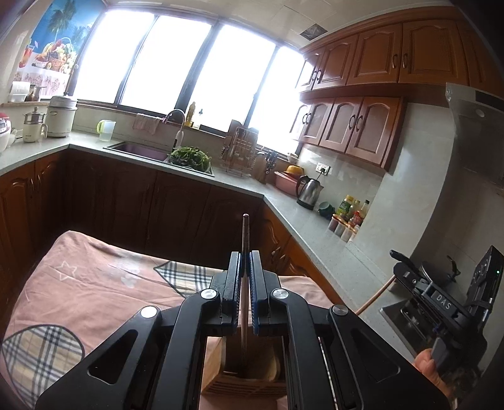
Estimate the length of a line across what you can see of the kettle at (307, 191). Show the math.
Actual size ≈ 19.3 cm
Edge pixels: (296, 186), (318, 197)
Apparent size = √((318 - 296)² + (197 - 186)²) = 25 px
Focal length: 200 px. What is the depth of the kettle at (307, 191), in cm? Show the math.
Depth = focal length · actual size / apparent size = 200 · 19.3 / 25 = 154.4 cm
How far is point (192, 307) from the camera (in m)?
0.07
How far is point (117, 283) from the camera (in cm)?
33.6
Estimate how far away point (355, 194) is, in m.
1.21
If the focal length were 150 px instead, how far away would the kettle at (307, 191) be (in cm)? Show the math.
Depth = focal length · actual size / apparent size = 150 · 19.3 / 25 = 115.8 cm
